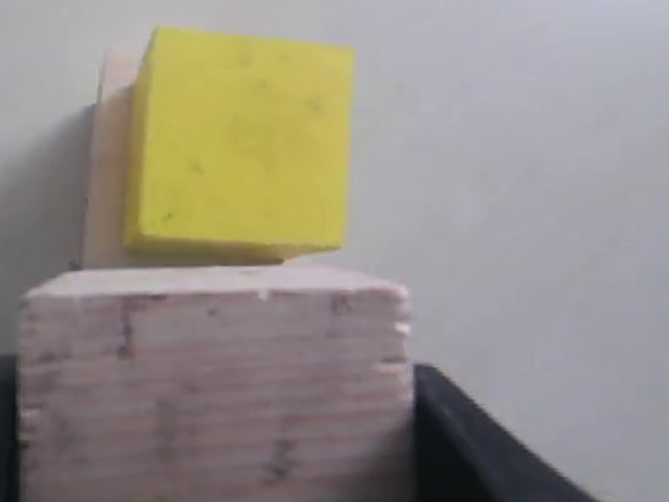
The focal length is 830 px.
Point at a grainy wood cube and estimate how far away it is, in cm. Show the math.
Pixel: (214, 415)
Endpoints: (23, 456), (410, 452)
Size in the image = √((410 - 23)² + (456 - 452)²) = 387 px
Real size ≈ 4.7 cm
Distance from the camera = focal length · real size / size in the image = 830 · 4.7 / 387 = 10.1 cm
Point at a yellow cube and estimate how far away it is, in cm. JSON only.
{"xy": [238, 177], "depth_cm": 23.5}
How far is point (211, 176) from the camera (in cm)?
23.4
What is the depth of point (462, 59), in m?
0.41
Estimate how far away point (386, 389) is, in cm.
10.2
